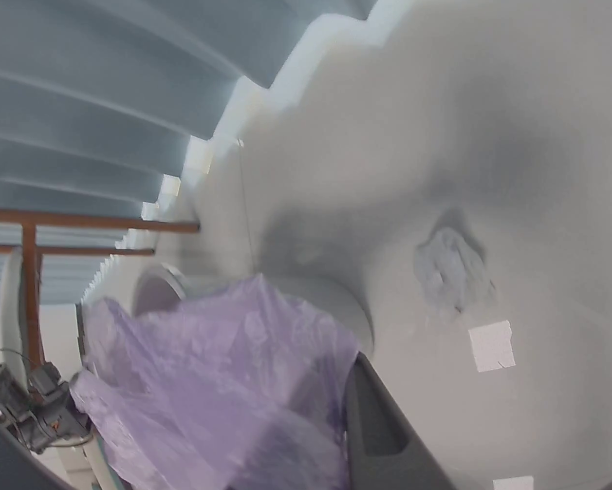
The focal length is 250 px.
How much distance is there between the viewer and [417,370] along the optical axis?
283mm

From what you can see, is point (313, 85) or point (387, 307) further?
point (313, 85)

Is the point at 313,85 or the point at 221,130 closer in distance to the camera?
the point at 313,85

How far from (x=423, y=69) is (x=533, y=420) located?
1.549 ft

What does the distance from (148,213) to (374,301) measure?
888mm

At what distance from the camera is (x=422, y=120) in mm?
279

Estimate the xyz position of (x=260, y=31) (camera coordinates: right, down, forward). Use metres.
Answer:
(-0.088, -0.353, 0.343)

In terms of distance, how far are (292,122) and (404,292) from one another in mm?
337

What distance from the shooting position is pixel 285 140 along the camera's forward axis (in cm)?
43.1

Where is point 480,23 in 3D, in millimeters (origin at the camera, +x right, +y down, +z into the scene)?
(225, -299, 213)

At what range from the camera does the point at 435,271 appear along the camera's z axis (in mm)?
229

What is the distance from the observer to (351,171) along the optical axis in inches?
13.65

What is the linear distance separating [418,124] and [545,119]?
0.516 ft

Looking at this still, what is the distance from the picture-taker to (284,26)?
0.355 m

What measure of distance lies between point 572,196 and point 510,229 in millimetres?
80

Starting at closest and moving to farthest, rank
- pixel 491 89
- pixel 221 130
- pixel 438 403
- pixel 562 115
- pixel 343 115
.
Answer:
pixel 562 115
pixel 491 89
pixel 438 403
pixel 343 115
pixel 221 130

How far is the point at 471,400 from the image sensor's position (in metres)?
0.236

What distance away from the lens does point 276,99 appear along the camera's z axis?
44.9 centimetres

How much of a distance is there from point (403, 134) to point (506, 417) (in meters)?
0.381

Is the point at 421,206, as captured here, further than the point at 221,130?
No

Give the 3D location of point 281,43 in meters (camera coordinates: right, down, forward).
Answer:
(-0.056, -0.359, 0.377)

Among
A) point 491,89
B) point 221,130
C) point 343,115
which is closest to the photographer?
point 491,89

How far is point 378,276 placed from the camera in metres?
0.322
